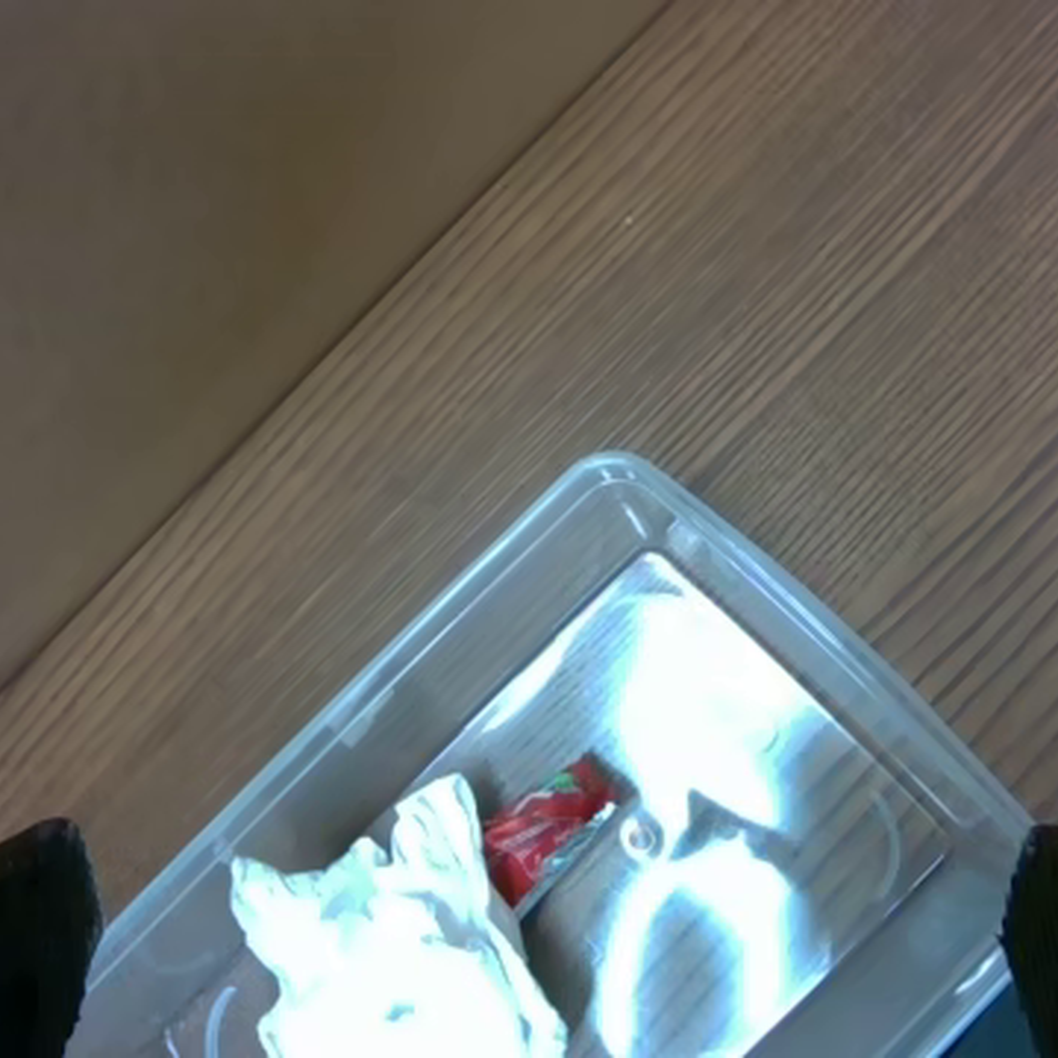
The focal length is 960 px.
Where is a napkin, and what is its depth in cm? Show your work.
Position in the image: (395, 927)
Edge pixels: (269, 1009), (507, 915)
Size in pixels = √((507 - 269)² + (1009 - 915)²) = 256 px
Actual size ≈ 9.5 cm
Depth = focal length × actual size / size in pixels = 960 × 9.5 / 256 = 35.6 cm
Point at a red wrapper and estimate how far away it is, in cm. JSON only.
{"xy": [548, 824], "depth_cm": 35.7}
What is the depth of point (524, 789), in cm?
38.2
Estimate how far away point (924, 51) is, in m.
0.41
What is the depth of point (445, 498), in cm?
42.1
